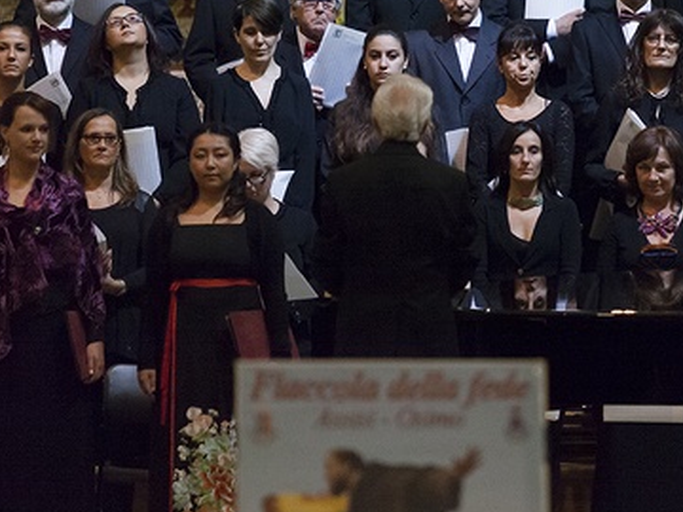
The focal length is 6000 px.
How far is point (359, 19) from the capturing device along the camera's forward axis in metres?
20.2

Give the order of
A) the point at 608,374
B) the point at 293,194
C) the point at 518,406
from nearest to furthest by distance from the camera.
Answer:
the point at 518,406 < the point at 608,374 < the point at 293,194

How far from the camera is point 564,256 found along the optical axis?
17.8 metres

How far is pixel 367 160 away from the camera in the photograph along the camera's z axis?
15331 millimetres

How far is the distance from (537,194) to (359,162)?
2663mm

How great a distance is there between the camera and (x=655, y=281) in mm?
16805

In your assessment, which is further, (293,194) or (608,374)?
(293,194)

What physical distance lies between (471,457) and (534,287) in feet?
18.4

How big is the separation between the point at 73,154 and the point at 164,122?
3.36 feet

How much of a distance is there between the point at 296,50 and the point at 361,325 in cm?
379

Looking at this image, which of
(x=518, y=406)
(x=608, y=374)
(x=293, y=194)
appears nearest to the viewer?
(x=518, y=406)

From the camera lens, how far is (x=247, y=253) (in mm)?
16398

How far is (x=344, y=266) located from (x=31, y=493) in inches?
64.0

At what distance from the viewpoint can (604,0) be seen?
19990 millimetres

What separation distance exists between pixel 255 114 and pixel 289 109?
0.36 feet

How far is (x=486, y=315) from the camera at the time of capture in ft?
51.3

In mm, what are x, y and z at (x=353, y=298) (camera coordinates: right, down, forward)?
(32, 110, 15456)

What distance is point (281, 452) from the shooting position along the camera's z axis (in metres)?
11.2

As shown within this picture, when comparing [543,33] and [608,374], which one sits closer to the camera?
[608,374]

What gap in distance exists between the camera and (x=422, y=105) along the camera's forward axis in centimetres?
1518

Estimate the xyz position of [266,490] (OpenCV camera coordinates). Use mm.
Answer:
(-139, 435, 11173)

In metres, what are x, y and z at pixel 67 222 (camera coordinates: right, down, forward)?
(-0.76, -0.09, 16.74)

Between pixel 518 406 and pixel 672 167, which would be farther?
pixel 672 167
